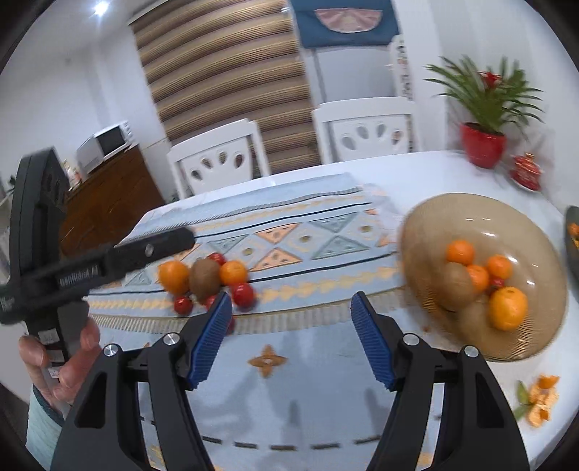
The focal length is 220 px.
How far off is the surface at 241,92 from whoever took this picture (m)? A rough figure will do. Leave out the unit.
1.5

Quick one: depth of the surface at 131,155 (m)? A rough figure will do. Leave out the unit.
1.4

Using depth, how far is the surface at 290,69 from the surface at 121,198 (m)? A rough figure will do. Leave out the unit.
1.6

Depth of the surface at 121,198 from the viewer (m)? A rough figure will do. Leave out the unit.
1.3

What's the camera's distance to the surface at 108,329 (m)? A rough figure will do. Leave out the unit.
0.3

Kindly provide the distance between the surface at 108,329 and the surface at 131,155. [m] A rough figure will do. Leave out the unit.
1.7

